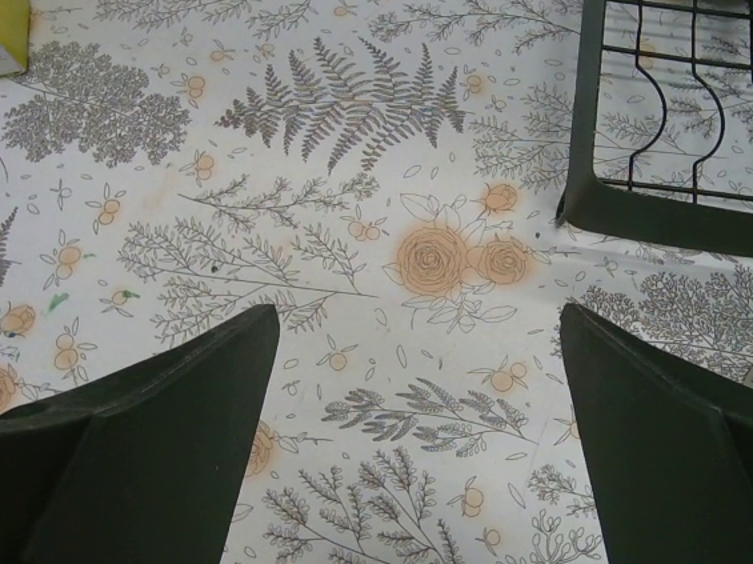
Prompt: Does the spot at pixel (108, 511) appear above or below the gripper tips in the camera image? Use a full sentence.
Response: The spot at pixel (108, 511) appears below the gripper tips in the camera image.

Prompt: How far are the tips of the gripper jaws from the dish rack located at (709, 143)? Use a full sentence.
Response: The dish rack located at (709, 143) sits 26.4 cm from the gripper's fingertips.

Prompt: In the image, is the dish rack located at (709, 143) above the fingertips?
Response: Yes.

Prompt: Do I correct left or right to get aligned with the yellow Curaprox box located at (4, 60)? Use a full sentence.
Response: In this image, the yellow Curaprox box located at (4, 60) sits on the gripper's left.

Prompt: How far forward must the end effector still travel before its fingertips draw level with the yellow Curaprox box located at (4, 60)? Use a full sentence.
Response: The approach-axis offset between the TCP and the yellow Curaprox box located at (4, 60) is 22.1 cm.

